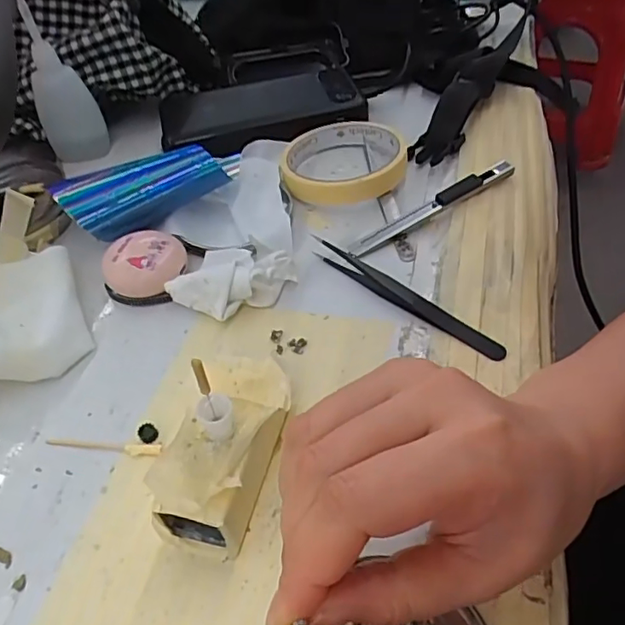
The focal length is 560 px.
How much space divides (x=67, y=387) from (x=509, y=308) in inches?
9.56

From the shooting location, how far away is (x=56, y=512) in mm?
251

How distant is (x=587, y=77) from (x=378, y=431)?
221.1 cm

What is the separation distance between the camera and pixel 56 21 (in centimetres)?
47.0

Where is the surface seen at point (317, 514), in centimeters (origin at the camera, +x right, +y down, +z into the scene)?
(0.1, 5.5, 14.9)

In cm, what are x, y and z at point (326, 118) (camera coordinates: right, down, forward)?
(1.1, -14.7, 43.7)

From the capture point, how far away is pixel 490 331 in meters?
0.299

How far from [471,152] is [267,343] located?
223 mm

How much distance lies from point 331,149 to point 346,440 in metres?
0.318

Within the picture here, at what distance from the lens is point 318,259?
13.83 inches

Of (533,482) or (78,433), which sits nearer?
(533,482)

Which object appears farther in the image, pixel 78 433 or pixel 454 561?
pixel 78 433

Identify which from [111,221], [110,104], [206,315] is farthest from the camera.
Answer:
[110,104]

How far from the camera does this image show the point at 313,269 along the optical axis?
34.8 cm

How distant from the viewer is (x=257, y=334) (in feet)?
1.021

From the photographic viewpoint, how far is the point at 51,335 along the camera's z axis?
0.306 metres

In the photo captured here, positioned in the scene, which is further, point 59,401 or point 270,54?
point 270,54

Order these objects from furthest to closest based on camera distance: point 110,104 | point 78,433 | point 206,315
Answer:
1. point 110,104
2. point 206,315
3. point 78,433

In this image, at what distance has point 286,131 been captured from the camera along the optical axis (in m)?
0.434

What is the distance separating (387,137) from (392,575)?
0.326 metres

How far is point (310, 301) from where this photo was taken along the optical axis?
327 millimetres

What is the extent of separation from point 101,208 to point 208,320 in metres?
0.103

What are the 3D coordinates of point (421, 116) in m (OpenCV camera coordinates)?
(0.096, -0.171, 0.500)
